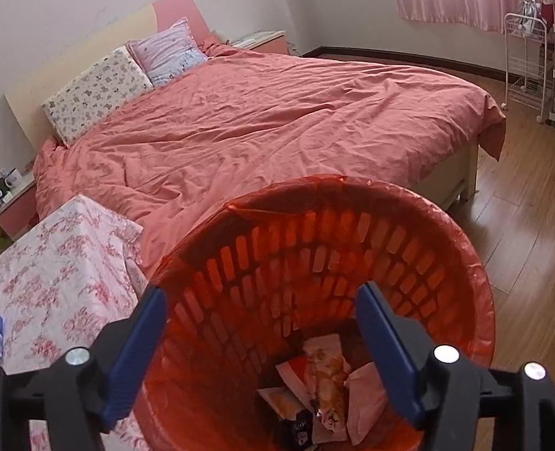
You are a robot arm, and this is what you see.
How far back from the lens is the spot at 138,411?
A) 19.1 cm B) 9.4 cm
A) 19.1 cm
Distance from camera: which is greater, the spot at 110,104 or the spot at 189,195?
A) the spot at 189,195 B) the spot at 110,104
B) the spot at 110,104
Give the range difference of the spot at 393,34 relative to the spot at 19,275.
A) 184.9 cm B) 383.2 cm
A) 184.9 cm
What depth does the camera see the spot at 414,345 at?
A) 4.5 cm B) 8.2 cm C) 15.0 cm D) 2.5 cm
B) 8.2 cm
